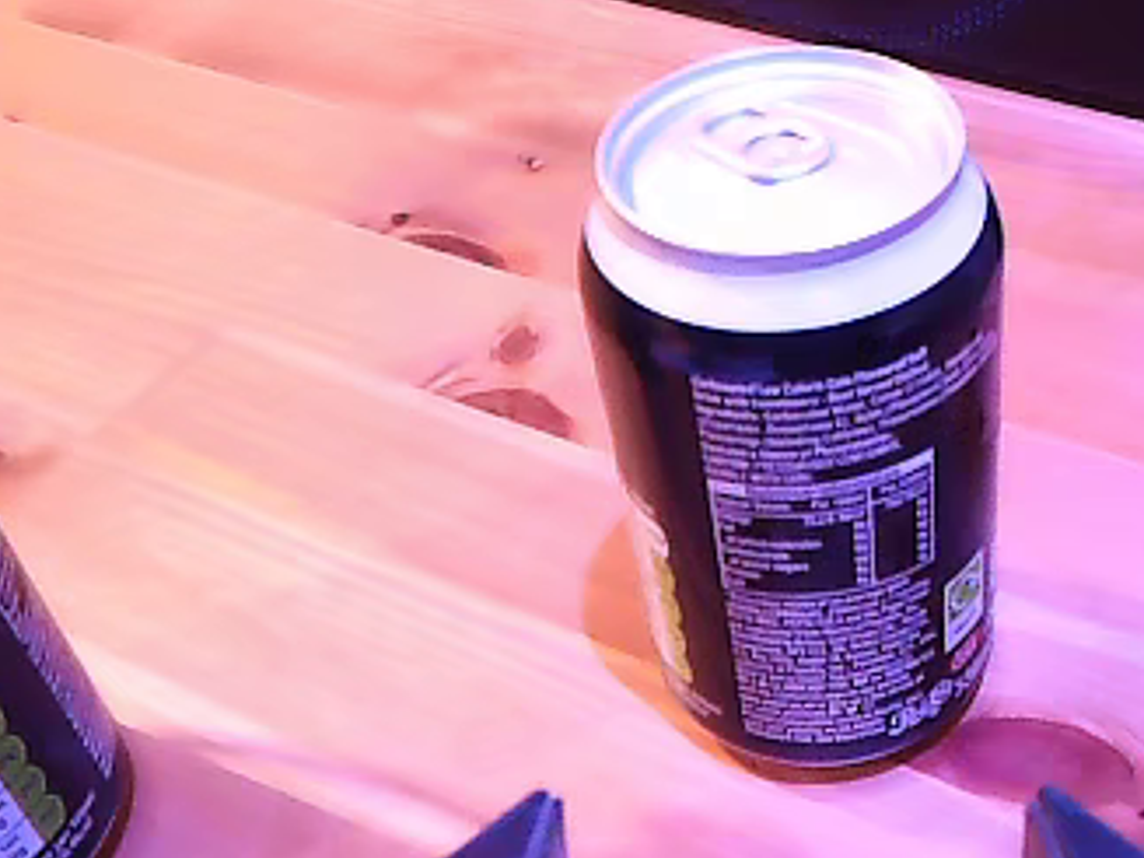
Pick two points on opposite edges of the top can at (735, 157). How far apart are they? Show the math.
Physical size ≈ 5.4 cm
Edge pixels: (599, 157), (963, 157)
Size in the image = 963 - 599 = 364 px
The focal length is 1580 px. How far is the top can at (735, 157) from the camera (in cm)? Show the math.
Depth = focal length · physical size / size in the image = 1580 · 5.4 / 364 = 23.4 cm
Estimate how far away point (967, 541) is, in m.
0.257
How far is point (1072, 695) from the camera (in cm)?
29.6
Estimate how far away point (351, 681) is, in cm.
31.3
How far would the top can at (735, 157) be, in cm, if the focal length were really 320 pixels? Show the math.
Depth = focal length · physical size / size in the image = 320 · 5.4 / 364 = 4.7 cm
